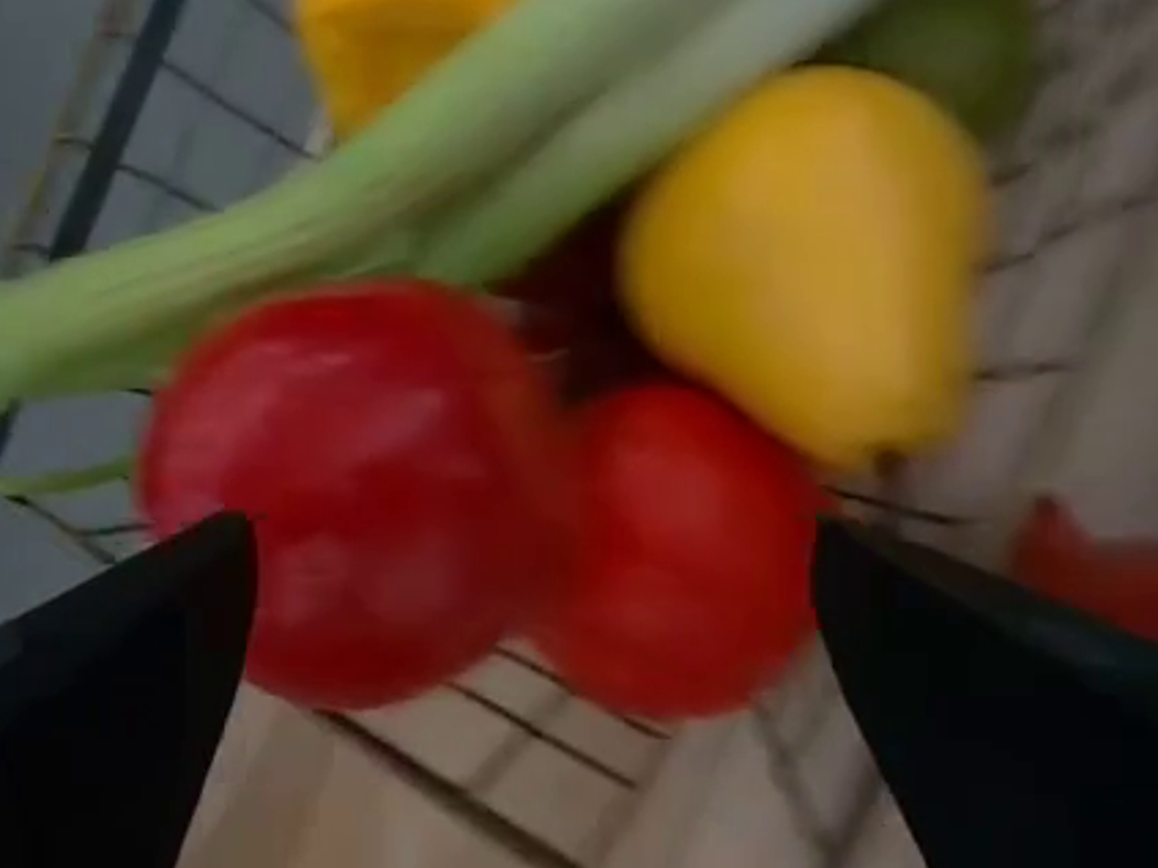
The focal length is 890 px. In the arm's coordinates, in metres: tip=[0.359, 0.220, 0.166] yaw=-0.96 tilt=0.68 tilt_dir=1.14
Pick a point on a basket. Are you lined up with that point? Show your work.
Basket: pixel (1142, 45)
Where the gripper would land if lowered straight down: (659, 579)
Error right in the picture ~ 0.124 m
Error up in the picture ~ 0.146 m
Picture right, in the arm's axes = (cos(yaw), sin(yaw)) = (cos(-0.96), sin(-0.96)) = (0.574, -0.819)
Picture up, in the arm's axes = (-sin(yaw), cos(yaw)) = (0.819, 0.574)
Move = error right * picture right + error up * picture up = 0.124 * (0.574, -0.819) + 0.146 * (0.819, 0.574) = (0.191, -0.018) m
Target = tip + move = (0.359, 0.220) + (0.191, -0.018) = (0.550, 0.202) m
Length of the move = sqrt(0.191**2 + (-0.018)**2) = 0.192 m
Lined up (within 0.02 m)? 0.192 >= 0.02, so no
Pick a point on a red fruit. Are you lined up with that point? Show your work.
Red fruit: pixel (359, 423)
Where the gripper would land if lowered straight down: (659, 579)
Error right in the picture ~ -0.034 m
Error up in the picture ~ 0.023 m
Picture right, in the arm's axes = (cos(yaw), sin(yaw)) = (cos(-0.96), sin(-0.96)) = (0.574, -0.819)
Picture up, in the arm's axes = (-sin(yaw), cos(yaw)) = (0.819, 0.574)
Move = error right * picture right + error up * picture up = -0.034 * (0.574, -0.819) + 0.023 * (0.819, 0.574) = (-0.001, 0.041) m
Target = tip + move = (0.359, 0.220) + (-0.001, 0.041) = (0.358, 0.261) m
Length of the move = sqrt((-0.001)**2 + 0.041**2) = 0.041 m
Lined up (within 0.02 m)? 0.041 >= 0.02, so no
